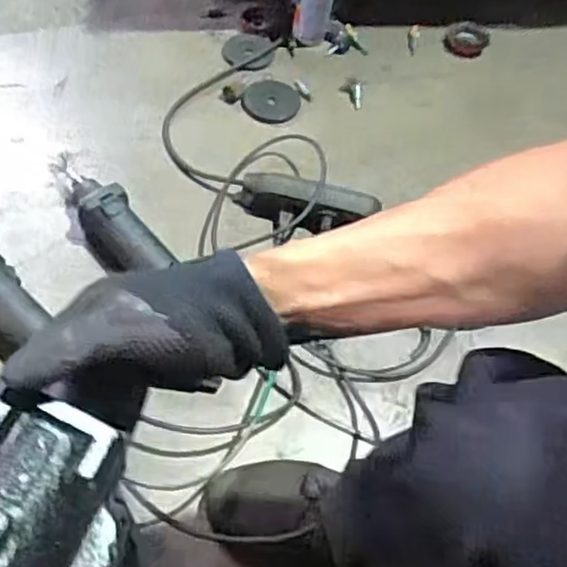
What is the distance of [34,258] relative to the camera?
838mm

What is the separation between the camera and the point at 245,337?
0.35 metres

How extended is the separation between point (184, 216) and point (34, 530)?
2.048 ft

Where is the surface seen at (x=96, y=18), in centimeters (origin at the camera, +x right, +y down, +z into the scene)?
(-32.7, -46.4, 110.7)

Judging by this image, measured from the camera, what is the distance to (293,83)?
1.06 meters

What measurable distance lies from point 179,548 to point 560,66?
994mm

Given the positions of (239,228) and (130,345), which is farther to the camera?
(239,228)

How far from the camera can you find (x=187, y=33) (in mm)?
1124

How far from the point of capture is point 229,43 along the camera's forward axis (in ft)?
3.62

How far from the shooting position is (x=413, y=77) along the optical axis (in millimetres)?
1122

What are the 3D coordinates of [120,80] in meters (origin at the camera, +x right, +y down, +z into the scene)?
(-0.269, -0.334, 1.050)

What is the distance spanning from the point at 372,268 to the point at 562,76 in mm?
974

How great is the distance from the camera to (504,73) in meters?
1.17

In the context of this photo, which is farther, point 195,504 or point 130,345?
point 195,504

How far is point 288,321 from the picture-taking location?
1.213 feet

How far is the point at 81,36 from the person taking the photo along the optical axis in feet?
3.49

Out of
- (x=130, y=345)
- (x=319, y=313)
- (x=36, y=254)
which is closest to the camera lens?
(x=130, y=345)

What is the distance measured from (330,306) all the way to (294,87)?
2.519 feet

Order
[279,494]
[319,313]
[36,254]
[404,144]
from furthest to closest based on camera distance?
[404,144] → [36,254] → [279,494] → [319,313]

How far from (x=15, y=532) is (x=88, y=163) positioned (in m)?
0.69

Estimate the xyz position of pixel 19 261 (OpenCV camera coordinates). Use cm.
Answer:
(-34.1, -2.9, 83.2)

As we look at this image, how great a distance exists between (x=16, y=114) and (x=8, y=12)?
0.30 meters
